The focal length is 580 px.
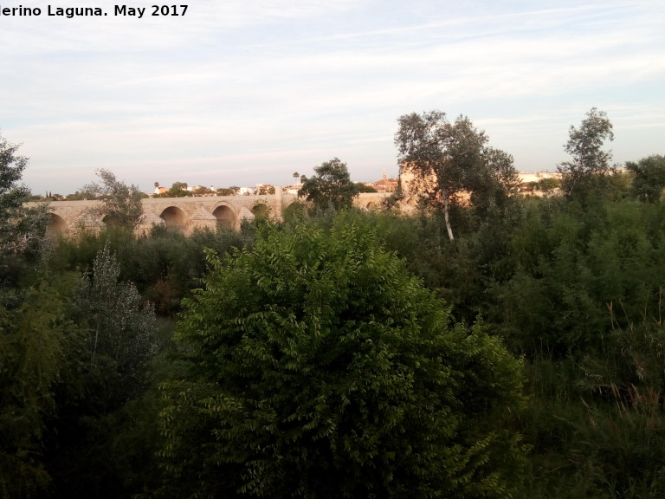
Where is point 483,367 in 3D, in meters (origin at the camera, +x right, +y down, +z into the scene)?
(1.38, 1.09, 5.44)

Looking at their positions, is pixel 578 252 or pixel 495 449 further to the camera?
pixel 578 252

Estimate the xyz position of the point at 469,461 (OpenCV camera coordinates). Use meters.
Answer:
(1.14, 1.76, 4.92)

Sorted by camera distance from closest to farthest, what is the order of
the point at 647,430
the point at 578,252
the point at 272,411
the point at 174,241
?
the point at 272,411 → the point at 647,430 → the point at 578,252 → the point at 174,241

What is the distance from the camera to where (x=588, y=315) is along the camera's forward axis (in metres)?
9.37

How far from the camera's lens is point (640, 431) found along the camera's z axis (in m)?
6.86

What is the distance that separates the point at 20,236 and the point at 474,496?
9.35m

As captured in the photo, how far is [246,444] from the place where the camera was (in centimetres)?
454

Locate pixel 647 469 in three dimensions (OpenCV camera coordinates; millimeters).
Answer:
(3373, 2371, 6499)

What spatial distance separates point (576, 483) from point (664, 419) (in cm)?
146

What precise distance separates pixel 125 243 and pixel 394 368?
21.0m

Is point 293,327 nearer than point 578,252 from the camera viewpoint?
Yes

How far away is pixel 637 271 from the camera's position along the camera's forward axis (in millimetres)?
9658

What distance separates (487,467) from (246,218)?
22607 mm

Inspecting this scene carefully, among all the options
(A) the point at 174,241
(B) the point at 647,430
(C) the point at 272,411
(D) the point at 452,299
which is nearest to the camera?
(C) the point at 272,411

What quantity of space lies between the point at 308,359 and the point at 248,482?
1.06m

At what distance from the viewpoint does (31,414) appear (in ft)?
19.6

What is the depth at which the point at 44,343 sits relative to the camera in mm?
6416

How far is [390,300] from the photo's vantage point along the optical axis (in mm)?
5065

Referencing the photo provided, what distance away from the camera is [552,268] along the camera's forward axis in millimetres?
11401

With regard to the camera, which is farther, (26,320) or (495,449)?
(26,320)

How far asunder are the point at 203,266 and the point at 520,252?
36.5 ft

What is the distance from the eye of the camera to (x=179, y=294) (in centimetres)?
2021
